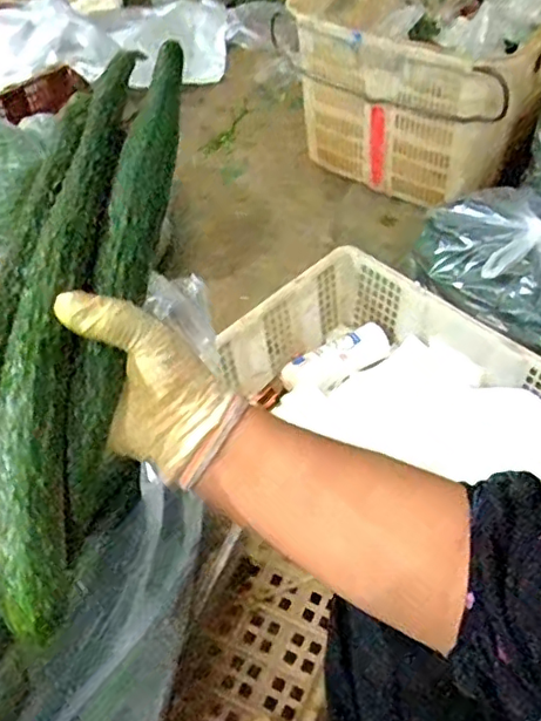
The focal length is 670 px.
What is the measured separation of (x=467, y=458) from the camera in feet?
3.661

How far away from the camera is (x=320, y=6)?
134.3 cm

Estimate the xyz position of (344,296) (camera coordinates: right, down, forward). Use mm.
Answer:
(127, -111, 1148)

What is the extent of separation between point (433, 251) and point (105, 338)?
86.4cm

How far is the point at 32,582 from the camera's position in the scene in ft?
1.069

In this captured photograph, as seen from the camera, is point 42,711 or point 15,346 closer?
point 15,346

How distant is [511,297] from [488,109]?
353 millimetres

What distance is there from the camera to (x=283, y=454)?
0.386 meters

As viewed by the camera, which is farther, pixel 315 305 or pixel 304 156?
pixel 304 156

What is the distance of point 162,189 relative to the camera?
0.408m

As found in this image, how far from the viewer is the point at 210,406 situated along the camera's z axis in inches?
15.23

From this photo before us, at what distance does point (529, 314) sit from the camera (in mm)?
1027

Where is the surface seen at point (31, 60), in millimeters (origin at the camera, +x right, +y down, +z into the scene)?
(-564, -708, 1537)

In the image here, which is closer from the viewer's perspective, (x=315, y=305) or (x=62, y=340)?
(x=62, y=340)

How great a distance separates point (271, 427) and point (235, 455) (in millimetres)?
27

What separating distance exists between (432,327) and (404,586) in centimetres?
72.2

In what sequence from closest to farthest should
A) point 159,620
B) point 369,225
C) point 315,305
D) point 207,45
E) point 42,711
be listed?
point 42,711
point 159,620
point 315,305
point 369,225
point 207,45

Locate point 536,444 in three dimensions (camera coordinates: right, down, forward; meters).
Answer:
(0.403, 0.128, 1.021)

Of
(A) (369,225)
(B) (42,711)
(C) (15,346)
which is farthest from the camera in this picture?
(A) (369,225)

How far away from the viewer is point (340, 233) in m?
1.427

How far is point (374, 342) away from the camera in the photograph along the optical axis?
3.618 feet

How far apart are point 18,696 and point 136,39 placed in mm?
1741

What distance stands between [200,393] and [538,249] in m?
0.843
